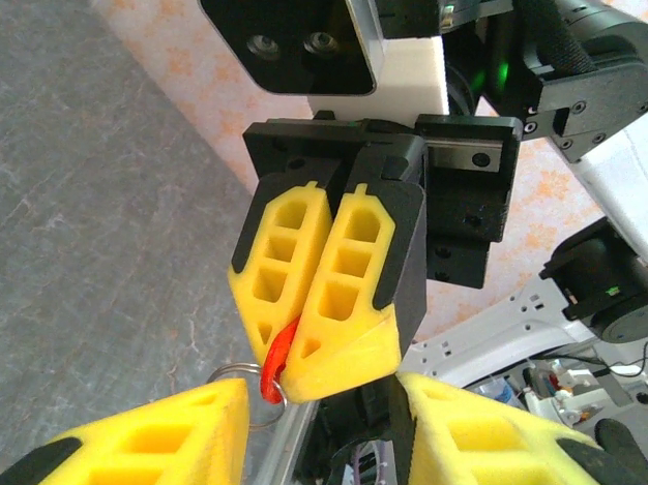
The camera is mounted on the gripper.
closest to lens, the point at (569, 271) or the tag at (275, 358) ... The tag at (275, 358)
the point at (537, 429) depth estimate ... 6.6 centimeters
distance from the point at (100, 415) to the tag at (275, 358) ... 30.7 centimeters
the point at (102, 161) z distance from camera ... 49.4 centimeters
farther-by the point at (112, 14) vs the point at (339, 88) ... 59.6 centimeters
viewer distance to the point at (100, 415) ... 33.6 centimeters
